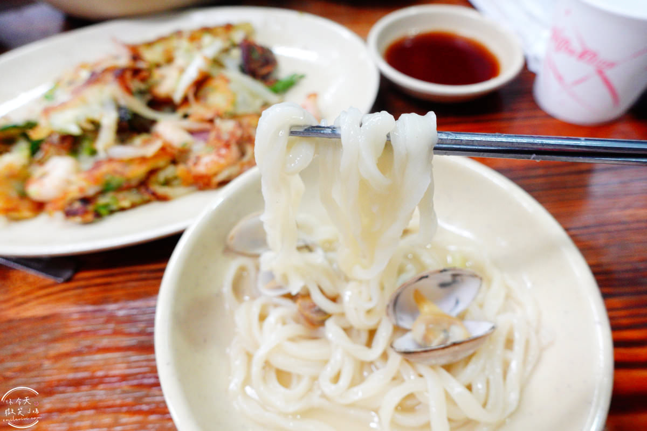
How broad is the open clam shell at pixel 449,303, in cm?

3.9

Ranking the red dipping sauce and the clam shell at pixel 446,349 by distance from the camera, which comes out farther?

red dipping sauce

Need the clam shell at pixel 446,349's length. I need it in cm.

3.4

